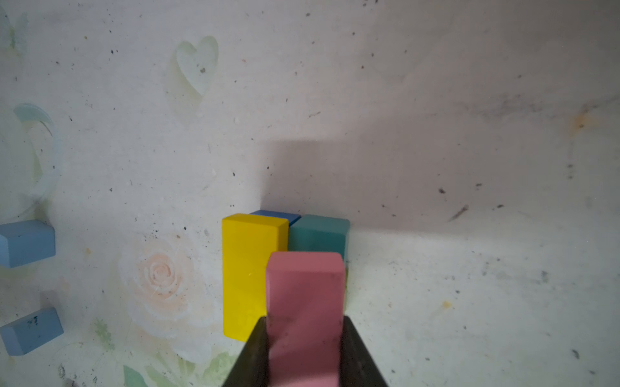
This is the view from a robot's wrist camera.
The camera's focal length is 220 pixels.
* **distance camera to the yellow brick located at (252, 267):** 4 inches
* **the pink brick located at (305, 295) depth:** 3 inches
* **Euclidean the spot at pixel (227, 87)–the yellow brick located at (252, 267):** 4 inches
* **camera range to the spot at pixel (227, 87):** 6 inches
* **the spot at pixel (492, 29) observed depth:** 4 inches
